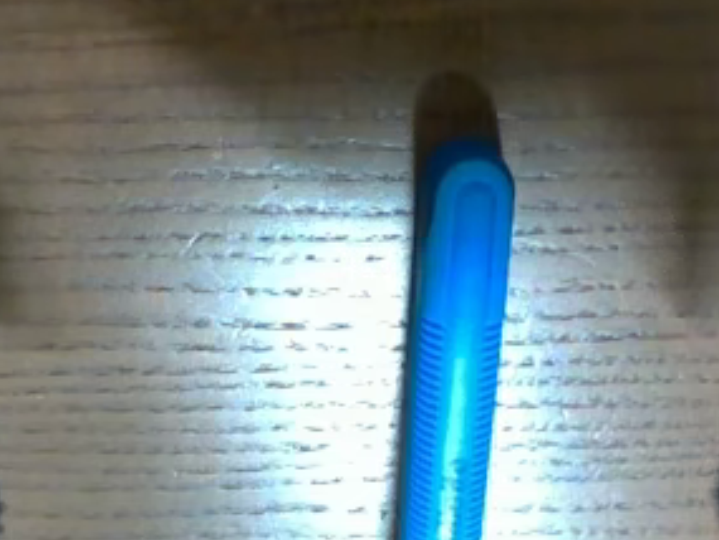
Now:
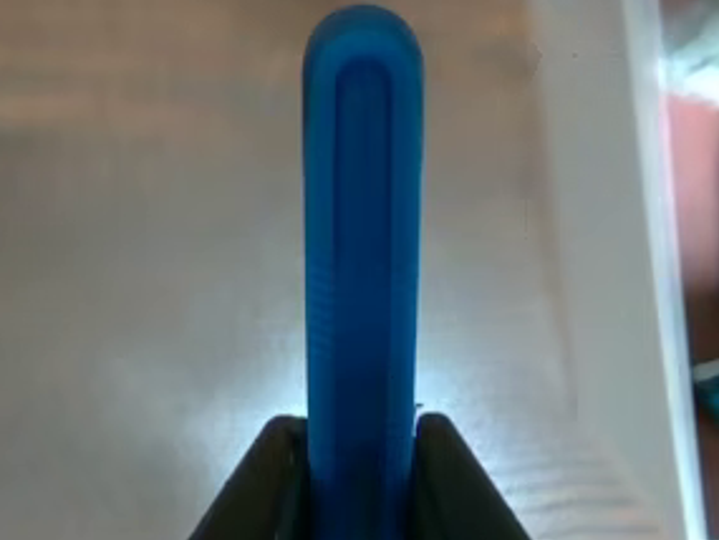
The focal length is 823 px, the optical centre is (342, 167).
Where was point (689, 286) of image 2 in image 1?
out of view
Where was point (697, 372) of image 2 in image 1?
out of view
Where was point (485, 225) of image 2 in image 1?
out of view
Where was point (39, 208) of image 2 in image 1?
out of view
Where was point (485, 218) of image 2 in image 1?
out of view
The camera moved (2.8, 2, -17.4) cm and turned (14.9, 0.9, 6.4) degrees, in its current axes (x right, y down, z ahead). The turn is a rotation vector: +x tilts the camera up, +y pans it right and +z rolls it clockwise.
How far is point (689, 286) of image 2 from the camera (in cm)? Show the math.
In image 1: out of view, so can't triangulate
Estimated depth ≈ 28.2 cm
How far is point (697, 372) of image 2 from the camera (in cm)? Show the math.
In image 1: out of view, so can't triangulate
Estimated depth ≈ 28.4 cm
